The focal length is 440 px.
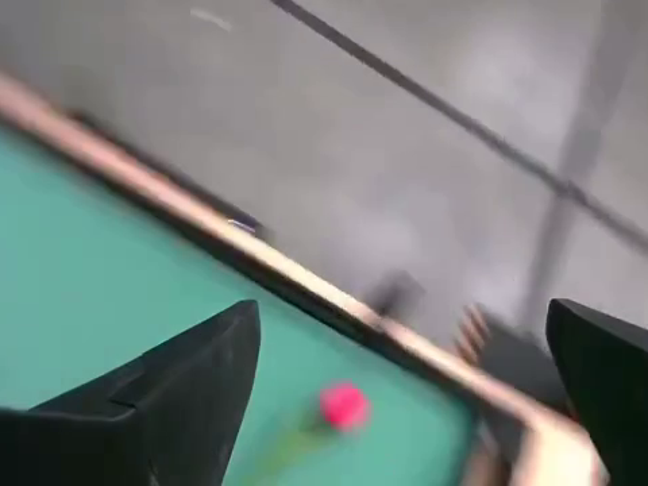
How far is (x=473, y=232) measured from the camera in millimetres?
1649

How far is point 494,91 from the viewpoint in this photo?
6.473 feet

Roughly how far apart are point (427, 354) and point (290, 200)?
1.082 meters

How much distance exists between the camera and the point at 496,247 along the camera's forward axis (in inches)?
64.84

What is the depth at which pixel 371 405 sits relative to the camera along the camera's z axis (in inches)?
18.58

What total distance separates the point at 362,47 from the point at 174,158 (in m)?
0.939

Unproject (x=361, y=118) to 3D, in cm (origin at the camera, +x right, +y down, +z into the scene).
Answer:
(15.1, -49.2, 171.8)

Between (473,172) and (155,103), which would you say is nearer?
(155,103)

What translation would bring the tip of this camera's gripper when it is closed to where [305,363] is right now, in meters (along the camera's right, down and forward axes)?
(-0.040, 0.110, 0.366)

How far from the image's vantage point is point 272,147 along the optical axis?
61.91 inches

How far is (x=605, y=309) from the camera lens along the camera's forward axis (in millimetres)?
1673

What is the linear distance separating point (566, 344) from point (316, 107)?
66.22 inches

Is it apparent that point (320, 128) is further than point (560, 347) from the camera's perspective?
Yes

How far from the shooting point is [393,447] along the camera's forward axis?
1.509 ft

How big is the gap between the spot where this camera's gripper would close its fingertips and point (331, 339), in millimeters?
392

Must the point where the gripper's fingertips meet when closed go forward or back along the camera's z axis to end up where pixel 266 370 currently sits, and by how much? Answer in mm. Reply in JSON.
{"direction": "forward", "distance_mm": 354}

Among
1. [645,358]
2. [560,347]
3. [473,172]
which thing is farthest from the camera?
[473,172]

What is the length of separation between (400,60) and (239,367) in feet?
6.592

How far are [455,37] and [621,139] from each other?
1010mm

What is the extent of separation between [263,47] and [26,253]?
1.489 meters

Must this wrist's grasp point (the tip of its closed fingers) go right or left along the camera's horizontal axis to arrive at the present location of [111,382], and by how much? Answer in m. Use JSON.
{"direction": "left", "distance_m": 0.054}

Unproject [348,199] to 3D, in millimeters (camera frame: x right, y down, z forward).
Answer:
(94, -157, 1570)

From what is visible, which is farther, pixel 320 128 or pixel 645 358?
pixel 320 128

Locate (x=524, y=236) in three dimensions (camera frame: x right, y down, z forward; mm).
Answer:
(816, -25, 1703)

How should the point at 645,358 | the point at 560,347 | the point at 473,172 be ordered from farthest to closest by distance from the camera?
the point at 473,172 > the point at 560,347 > the point at 645,358

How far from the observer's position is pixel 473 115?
1.878 metres

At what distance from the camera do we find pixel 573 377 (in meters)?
0.090
